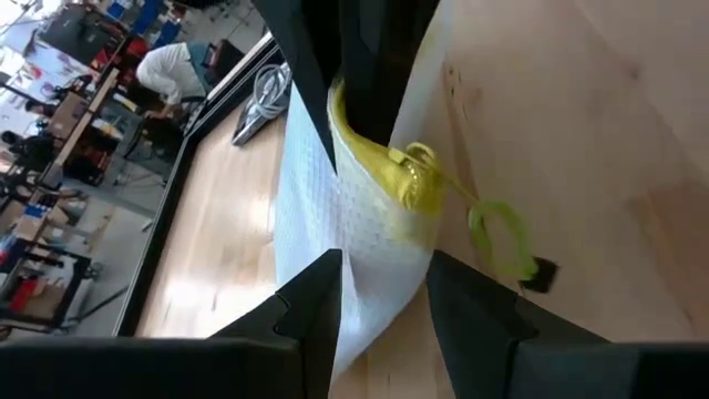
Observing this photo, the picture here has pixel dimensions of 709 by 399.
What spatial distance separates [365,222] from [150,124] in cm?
392.2

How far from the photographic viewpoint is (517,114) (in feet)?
0.720

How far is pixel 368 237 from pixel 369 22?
5.6 centimetres

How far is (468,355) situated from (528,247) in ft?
0.392

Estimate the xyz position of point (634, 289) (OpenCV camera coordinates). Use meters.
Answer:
(0.112, 0.035, 0.143)

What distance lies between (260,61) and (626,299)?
583mm

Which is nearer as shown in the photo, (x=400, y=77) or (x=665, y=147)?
(x=400, y=77)

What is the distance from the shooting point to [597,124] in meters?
0.184

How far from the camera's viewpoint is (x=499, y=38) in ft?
0.855

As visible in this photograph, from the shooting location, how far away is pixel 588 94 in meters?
0.194

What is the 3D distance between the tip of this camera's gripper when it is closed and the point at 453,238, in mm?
111

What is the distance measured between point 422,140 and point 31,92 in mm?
4654

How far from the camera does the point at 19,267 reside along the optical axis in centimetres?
336.0

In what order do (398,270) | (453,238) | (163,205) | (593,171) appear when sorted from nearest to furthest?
(398,270) → (593,171) → (453,238) → (163,205)

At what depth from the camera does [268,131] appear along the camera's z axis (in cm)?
47.8

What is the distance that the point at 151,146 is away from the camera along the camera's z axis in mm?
3381

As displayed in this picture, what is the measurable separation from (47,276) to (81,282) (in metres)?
0.295

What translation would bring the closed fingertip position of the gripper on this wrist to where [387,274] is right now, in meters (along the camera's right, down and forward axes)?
(-0.001, 0.002, -0.005)

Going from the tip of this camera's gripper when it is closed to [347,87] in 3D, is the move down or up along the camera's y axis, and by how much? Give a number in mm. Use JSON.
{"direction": "up", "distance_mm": 51}

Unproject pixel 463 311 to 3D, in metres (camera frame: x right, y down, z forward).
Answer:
(0.023, 0.024, 0.078)

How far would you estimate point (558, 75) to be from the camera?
0.696 feet

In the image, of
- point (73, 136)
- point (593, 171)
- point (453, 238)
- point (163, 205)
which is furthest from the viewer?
point (73, 136)

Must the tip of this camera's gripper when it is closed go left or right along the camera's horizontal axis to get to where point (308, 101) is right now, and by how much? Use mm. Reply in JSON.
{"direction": "left", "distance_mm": 25}

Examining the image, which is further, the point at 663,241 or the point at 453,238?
the point at 453,238

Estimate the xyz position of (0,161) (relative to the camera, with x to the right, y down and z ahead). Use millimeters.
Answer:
(-3013, -350, 3004)

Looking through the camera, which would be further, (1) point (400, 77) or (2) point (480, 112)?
(2) point (480, 112)

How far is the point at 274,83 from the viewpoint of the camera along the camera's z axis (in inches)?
18.37
